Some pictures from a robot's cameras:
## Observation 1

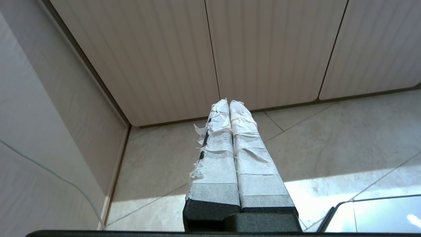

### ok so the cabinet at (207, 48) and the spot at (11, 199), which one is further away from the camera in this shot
The cabinet at (207, 48).

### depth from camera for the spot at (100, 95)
About 84.9cm.

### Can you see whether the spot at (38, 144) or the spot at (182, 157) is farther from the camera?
The spot at (182, 157).

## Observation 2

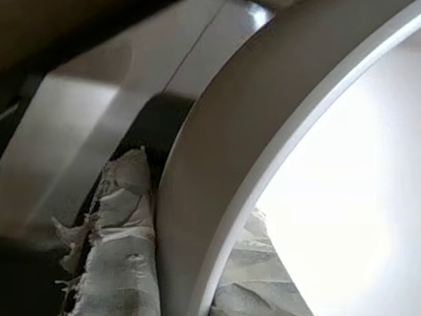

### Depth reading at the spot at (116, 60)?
About 47.8cm.

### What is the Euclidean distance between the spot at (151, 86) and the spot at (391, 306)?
About 35.8cm.

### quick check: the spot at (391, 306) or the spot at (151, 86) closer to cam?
The spot at (391, 306).

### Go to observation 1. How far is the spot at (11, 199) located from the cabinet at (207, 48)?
About 64.2cm.

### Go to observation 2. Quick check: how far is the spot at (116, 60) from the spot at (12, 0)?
About 24.9cm.

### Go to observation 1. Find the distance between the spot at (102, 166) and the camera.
About 80.2cm.

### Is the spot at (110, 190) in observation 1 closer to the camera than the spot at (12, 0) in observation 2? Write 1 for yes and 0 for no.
0

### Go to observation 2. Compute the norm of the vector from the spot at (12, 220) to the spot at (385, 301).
About 38.2cm.

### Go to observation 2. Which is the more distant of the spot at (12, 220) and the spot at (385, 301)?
The spot at (12, 220).

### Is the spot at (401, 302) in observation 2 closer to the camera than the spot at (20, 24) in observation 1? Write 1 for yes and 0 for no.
1

